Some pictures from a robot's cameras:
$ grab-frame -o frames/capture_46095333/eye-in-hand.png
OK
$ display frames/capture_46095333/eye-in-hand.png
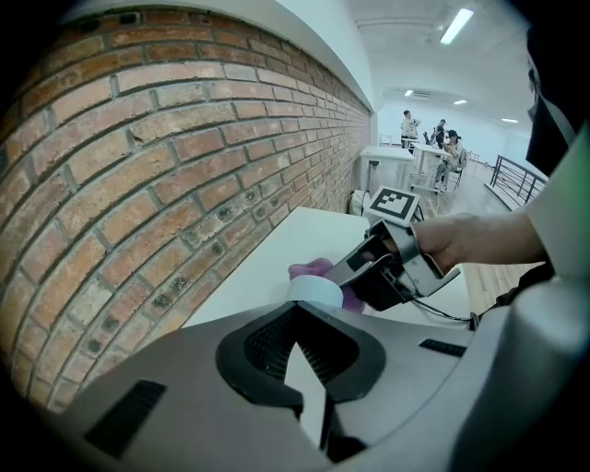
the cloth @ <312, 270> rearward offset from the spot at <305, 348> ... 12.6cm
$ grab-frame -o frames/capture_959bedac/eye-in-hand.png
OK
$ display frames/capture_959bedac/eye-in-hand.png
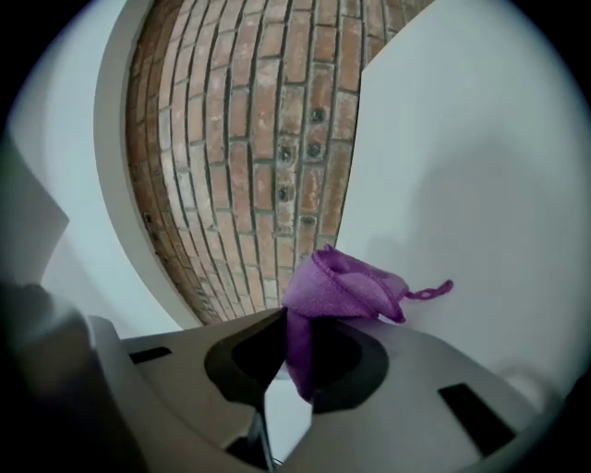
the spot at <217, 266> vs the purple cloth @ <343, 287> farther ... The spot at <217, 266>
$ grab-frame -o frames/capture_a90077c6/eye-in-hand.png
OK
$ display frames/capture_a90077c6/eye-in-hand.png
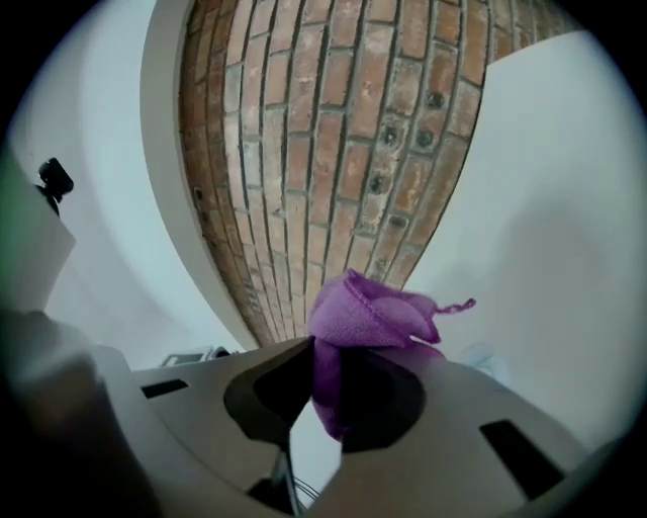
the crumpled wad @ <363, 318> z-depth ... 8.1cm
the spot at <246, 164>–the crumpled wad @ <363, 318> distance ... 41.1cm
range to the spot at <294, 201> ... 34.4cm
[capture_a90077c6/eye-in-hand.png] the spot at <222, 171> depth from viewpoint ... 32.7cm
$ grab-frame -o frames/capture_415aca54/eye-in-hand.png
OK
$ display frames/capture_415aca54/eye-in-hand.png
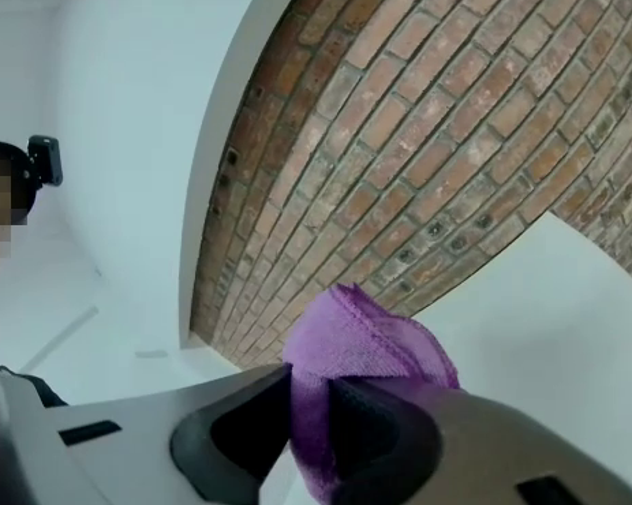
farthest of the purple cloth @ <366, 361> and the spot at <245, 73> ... The spot at <245, 73>
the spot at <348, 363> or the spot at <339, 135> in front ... The spot at <348, 363>
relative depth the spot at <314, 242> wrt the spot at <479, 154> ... 23.4cm
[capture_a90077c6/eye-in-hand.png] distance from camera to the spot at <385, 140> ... 22.5cm
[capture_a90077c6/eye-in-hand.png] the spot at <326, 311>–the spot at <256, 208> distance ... 38.4cm
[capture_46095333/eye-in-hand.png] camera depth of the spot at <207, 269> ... 31.5cm
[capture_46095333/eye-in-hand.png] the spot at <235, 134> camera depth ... 29.4cm
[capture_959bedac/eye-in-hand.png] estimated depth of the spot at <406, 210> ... 14.9cm
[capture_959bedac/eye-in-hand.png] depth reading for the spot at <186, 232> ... 39.7cm
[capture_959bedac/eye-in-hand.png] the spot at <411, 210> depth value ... 14.1cm
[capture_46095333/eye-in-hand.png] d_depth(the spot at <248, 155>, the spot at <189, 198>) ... 9.7cm
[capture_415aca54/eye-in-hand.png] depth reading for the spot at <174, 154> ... 40.0cm
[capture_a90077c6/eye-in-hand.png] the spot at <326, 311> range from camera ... 9.5cm
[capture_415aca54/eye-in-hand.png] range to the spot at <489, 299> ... 35.4cm
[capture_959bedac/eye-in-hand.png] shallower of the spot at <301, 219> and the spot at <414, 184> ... The spot at <414, 184>
